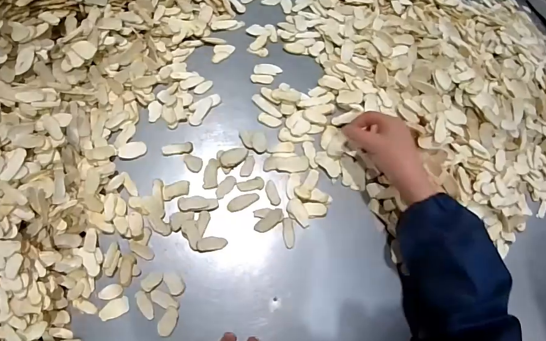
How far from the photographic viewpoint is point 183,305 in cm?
42.8

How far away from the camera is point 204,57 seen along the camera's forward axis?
0.566m

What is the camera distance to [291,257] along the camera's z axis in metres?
0.467

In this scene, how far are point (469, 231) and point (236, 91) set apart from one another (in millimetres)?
366

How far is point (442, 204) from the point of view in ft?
1.284

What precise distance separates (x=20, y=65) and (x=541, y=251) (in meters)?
0.829

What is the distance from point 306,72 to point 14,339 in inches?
21.79

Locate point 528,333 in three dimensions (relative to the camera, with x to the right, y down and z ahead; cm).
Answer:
(42.0, 23.2, 46.3)

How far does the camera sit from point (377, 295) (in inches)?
17.98

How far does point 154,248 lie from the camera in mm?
452

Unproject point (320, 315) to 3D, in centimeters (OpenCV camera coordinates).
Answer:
(6.1, 17.7, 43.9)

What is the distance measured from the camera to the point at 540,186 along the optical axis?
21.48 inches

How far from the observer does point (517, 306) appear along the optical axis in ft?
1.561

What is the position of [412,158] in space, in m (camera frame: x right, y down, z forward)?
(0.163, -0.019, 0.424)

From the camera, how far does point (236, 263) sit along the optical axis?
1.494 feet

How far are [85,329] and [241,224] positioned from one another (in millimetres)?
245
